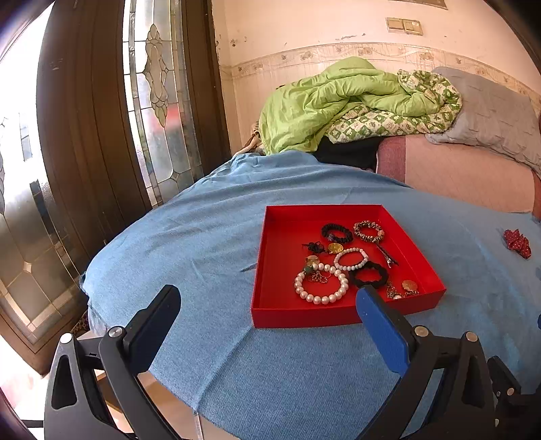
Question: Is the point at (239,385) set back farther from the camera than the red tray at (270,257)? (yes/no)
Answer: no

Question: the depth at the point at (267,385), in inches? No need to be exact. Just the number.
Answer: 6

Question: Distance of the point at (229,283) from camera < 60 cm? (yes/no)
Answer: yes

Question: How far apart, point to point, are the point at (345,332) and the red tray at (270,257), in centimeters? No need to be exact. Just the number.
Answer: 16

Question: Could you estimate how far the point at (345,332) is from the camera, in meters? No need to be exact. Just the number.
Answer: 0.19

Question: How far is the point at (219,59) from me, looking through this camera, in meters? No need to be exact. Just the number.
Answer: 0.92

